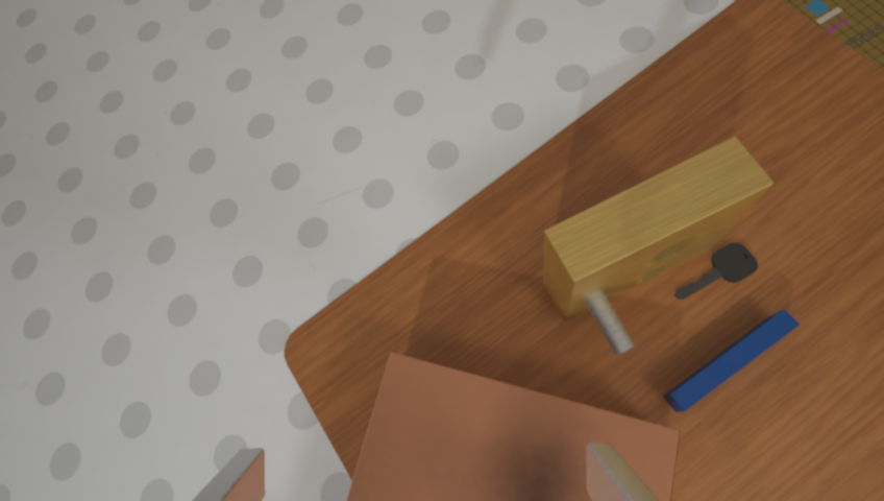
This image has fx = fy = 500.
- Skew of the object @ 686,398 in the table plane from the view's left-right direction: 34 deg
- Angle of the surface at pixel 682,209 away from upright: 90 deg
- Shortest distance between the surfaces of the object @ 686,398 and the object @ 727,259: 2.5 cm
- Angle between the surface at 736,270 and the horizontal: 0 deg
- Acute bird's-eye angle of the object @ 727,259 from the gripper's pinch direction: 28 deg
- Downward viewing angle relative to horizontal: 68 deg
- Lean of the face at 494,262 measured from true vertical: 90 deg
